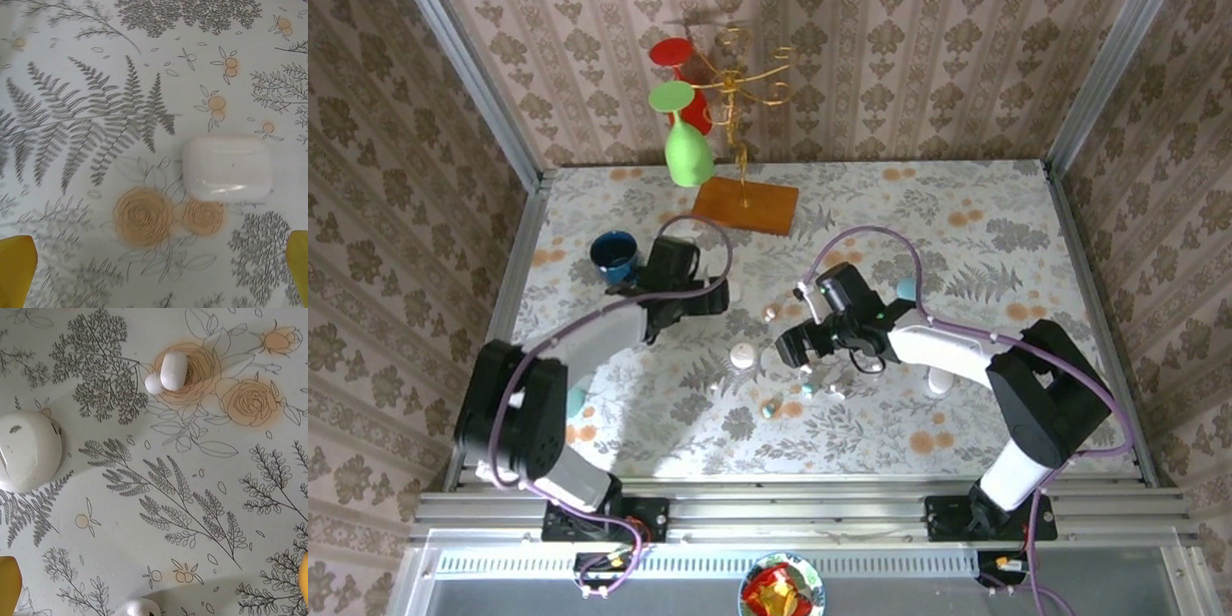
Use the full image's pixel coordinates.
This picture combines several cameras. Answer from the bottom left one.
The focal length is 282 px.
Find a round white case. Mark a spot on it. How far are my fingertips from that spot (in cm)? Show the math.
Where the fingertips would meet: pixel (160, 568), depth ≈ 9.3 cm
Round white case: pixel (20, 450), depth ≈ 15.6 cm
Forward = object depth − fingertip depth = 15.6 − 9.3 = 6.3 cm
Right of the fingertips ≈ -7.7 cm
Down from the fingertips ≈ -4.2 cm
Total distance = √(forward² + right² + down²) = √(6.3² + (-7.7)² + (-4.2)²) = 10.8 cm
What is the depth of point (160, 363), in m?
0.168
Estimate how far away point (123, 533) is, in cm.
15.6
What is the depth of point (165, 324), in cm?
17.2
